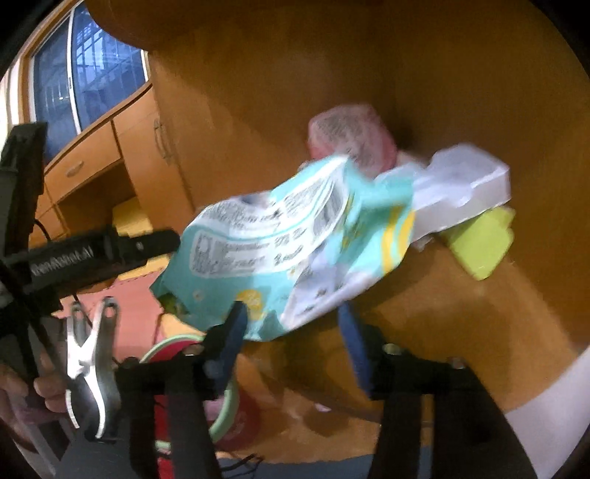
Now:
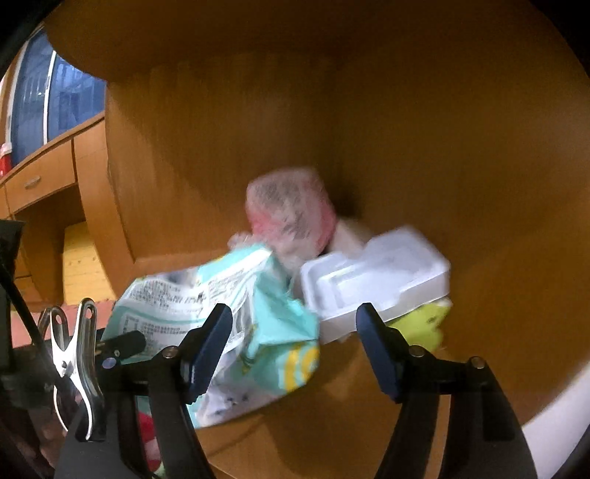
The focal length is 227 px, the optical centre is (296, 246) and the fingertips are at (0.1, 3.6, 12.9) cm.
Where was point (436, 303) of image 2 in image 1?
[502, 205]
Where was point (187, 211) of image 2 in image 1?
[248, 152]
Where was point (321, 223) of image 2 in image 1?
[383, 152]
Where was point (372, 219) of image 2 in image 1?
[430, 144]
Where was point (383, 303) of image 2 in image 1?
[458, 201]
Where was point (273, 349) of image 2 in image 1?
[370, 224]
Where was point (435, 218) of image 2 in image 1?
[489, 131]
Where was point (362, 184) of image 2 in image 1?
[417, 113]
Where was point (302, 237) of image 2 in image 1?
[366, 165]
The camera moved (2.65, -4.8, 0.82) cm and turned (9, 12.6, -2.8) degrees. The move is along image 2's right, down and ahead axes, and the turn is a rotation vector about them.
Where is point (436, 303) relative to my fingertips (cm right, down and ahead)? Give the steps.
Same point in image 1: (502, 205)
Lens distortion: too large to triangulate
Depth ≈ 16.4 cm
Right of the camera ≈ 11.9 cm
Down from the camera ≈ 4.8 cm
Offset = (right, down, depth) - fingertips = (11.9, 4.8, 16.4) - (0.1, 3.6, 12.9) = (11.8, 1.2, 3.5) cm
Between the fingers? no
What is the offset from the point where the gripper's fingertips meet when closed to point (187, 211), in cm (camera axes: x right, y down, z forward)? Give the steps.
Same point in image 1: (248, 152)
Lens distortion: too large to triangulate
Depth ≈ 31.7 cm
Right of the camera ≈ -16.8 cm
Down from the camera ≈ -5.4 cm
Offset = (right, down, depth) - fingertips = (-16.8, -5.4, 31.7) - (0.1, 3.6, 12.9) = (-16.9, -9.0, 18.8) cm
Between the fingers? no
